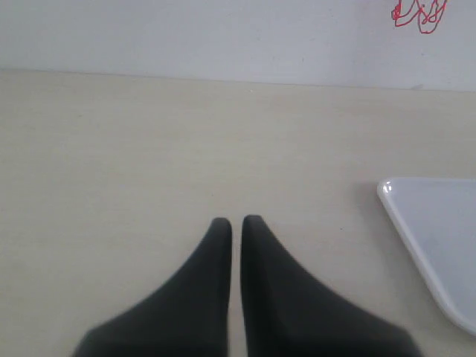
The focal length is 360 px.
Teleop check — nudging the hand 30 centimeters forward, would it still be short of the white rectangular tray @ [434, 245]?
No

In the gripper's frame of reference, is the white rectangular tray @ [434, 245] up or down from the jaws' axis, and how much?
13.3 centimeters down

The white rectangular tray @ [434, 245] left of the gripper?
No

